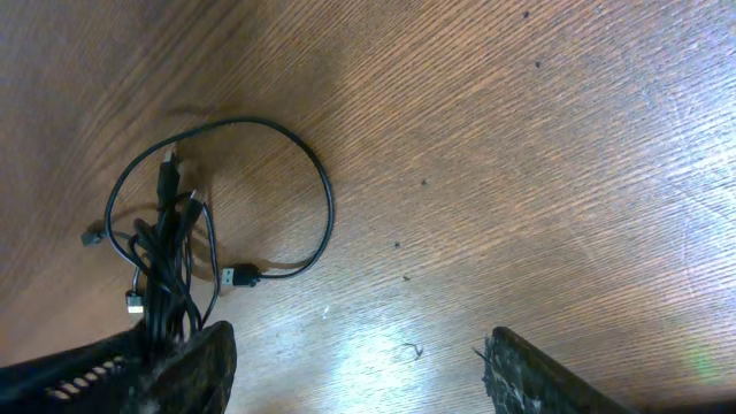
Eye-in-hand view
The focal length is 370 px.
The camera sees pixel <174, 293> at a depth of 24.0 centimetres.
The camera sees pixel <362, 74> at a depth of 19.1 centimetres.
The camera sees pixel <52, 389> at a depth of 18.2 centimetres.
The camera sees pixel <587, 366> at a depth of 20.8 centimetres.
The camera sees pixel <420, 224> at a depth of 21.2 centimetres.
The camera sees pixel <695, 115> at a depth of 14.9 centimetres.
